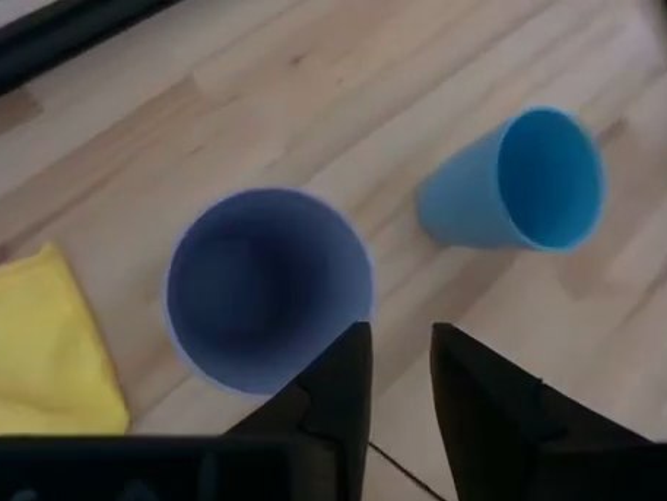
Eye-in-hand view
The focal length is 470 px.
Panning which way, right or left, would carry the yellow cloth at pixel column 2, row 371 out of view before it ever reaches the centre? right
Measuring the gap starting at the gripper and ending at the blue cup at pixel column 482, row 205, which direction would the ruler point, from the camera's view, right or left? right
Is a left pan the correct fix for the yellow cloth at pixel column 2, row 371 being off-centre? yes
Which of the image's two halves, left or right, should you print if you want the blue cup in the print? right
